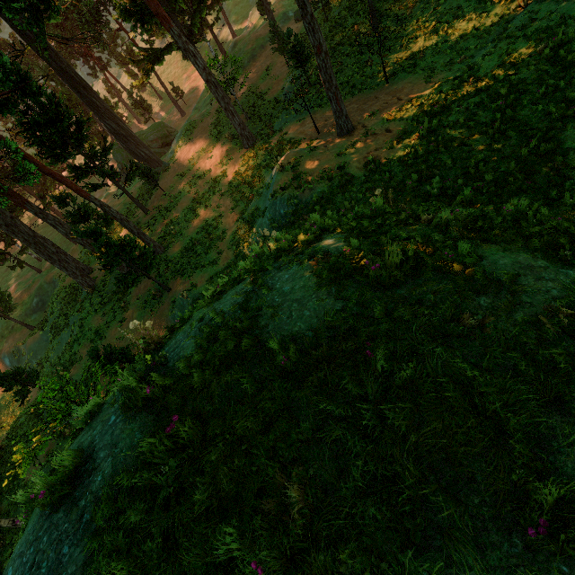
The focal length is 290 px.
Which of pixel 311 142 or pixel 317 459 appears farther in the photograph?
pixel 311 142

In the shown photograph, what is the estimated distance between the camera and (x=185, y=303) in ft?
55.7

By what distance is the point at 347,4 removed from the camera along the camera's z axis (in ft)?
76.5

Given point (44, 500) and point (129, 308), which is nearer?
point (44, 500)

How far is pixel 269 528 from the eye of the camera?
2.27m

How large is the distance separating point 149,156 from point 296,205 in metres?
23.2

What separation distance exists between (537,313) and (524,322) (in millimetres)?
339

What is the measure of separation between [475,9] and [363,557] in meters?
21.2

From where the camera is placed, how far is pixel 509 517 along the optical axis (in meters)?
1.92

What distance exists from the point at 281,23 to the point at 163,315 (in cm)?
3675

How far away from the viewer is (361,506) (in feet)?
7.23

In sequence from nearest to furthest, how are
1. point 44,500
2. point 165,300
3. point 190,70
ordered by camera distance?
1. point 44,500
2. point 165,300
3. point 190,70

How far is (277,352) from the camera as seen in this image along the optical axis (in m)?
3.49

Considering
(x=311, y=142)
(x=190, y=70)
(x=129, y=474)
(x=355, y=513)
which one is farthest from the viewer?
(x=190, y=70)

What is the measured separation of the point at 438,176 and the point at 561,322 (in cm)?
814

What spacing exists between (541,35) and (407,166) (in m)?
6.06

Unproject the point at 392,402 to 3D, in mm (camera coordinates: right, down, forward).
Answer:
(978, 1079, 2688)

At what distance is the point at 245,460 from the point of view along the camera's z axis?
2.80 metres

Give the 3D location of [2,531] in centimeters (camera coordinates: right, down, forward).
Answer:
(-1384, 1183, 1395)

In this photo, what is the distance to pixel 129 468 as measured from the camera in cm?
342

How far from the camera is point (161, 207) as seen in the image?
26.8 m

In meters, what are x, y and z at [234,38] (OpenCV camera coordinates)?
(-8.68, -40.49, 46.69)

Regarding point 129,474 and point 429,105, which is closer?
point 129,474
